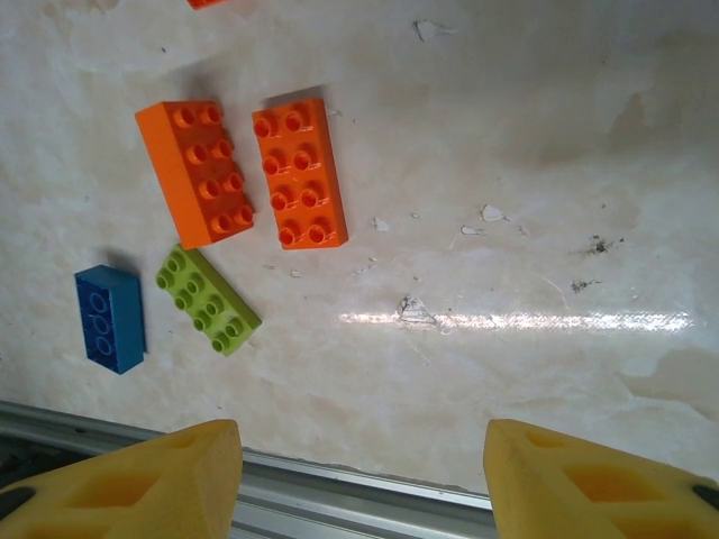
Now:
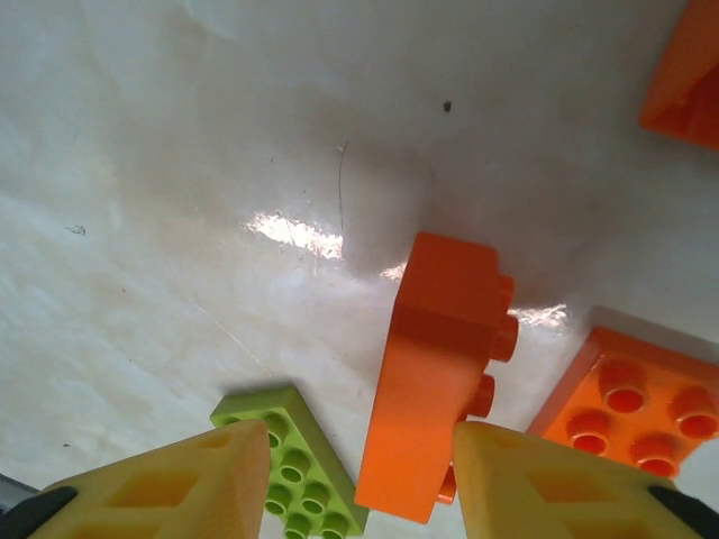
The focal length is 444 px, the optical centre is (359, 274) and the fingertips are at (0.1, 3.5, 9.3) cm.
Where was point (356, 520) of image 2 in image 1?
[247, 322]
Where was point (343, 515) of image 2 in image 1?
[238, 318]
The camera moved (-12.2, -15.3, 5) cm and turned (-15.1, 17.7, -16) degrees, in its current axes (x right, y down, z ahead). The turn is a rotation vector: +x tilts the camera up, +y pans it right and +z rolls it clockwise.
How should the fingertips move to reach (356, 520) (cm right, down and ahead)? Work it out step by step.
Same point in image 1: (247, 322)
Lens distortion: small
Without the rotation = (247, 322) rotated by (15.1, -17.7, 16) degrees = (88, 143)
Disparity in y = 143 - 520 = -377 px
Pixels from centre = 143 - 274 = -131 px
Depth = (focal length * move down - pixels from centre * move ahead) / disparity = (444 * (-15.3) - (-131) * 5) / (-377) = (-6793.2 - (-655)) / (-377) = -6138.2 / (-377) = 16.3 cm
Right of the camera = (x - centre x) * depth / focal length = (356 - 359) * 16.3 / 444 = -0.1 cm
Down from the camera = (y - centre y) * depth / focal length = (520 - 274) * 16.3 / 444 = 9.0 cm
Offset = (right, down, depth) - fingertips = (-0.1, 9.0, 16.3) - (0.1, 3.5, 9.3) = (-0.2, 5.5, 7.0) cm
Would the fingertips close on that exact spot? no
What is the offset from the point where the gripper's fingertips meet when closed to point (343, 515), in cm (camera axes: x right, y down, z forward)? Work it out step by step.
Same point in image 1: (238, 318)
Lens distortion: small
Without the rotation = (238, 318) rotated by (15.1, -17.7, 16) degrees = (77, 135)
Disparity in y = 135 - 515 = -380 px
Pixels from centre = 135 - 274 = -139 px
Depth = (focal length * move down - pixels from centre * move ahead) / disparity = (444 * (-15.3) - (-139) * 5) / (-380) = (-6793.2 - (-695)) / (-380) = -6098.2 / (-380) = 16.0 cm
Right of the camera ≈ -0.6 cm
Down from the camera ≈ 8.8 cm
Offset = (right, down, depth) - fingertips = (-0.6, 8.8, 16.0) - (0.1, 3.5, 9.3) = (-0.7, 5.3, 6.7) cm
Would the fingertips close on that exact spot? no
